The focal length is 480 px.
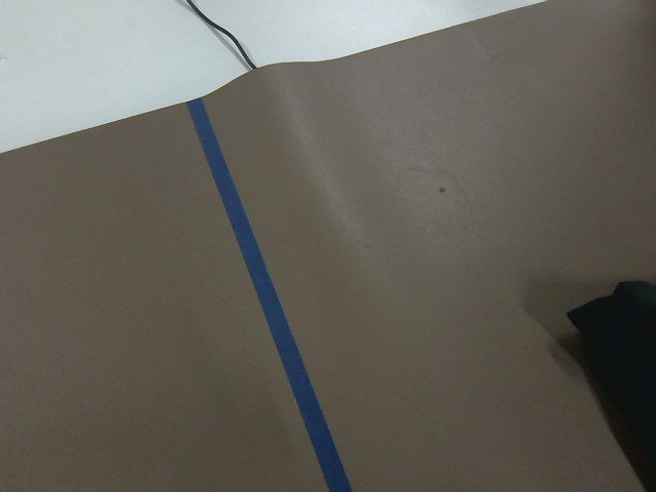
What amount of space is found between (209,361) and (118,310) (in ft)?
0.186

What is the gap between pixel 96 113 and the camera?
16.66 inches

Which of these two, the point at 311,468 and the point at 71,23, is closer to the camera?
the point at 311,468

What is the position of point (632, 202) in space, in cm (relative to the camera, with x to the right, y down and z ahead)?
(18.6, -2.8, 29.0)

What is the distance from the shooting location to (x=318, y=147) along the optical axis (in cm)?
29.7

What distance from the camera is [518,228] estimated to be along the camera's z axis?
281mm

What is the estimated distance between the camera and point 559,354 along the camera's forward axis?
252 millimetres

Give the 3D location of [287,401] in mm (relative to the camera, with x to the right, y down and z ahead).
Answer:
(-21, 76, 239)

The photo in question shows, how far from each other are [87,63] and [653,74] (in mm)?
471

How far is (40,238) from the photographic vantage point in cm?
26.6

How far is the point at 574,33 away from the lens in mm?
345

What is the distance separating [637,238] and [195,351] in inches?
10.23

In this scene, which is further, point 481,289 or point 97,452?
point 481,289

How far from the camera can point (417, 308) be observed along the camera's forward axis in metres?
0.260

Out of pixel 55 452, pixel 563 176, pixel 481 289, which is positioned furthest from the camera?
pixel 563 176

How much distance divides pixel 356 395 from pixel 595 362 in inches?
4.97

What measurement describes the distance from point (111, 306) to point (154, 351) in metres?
0.034

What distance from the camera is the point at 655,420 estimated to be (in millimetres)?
234

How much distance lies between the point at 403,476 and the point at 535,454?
6.6 centimetres

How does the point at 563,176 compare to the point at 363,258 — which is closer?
the point at 363,258

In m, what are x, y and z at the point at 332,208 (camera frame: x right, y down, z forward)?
(0.002, -0.024, 0.281)

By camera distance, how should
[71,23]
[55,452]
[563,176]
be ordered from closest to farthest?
[55,452] < [563,176] < [71,23]

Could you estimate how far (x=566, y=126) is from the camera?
12.30 inches
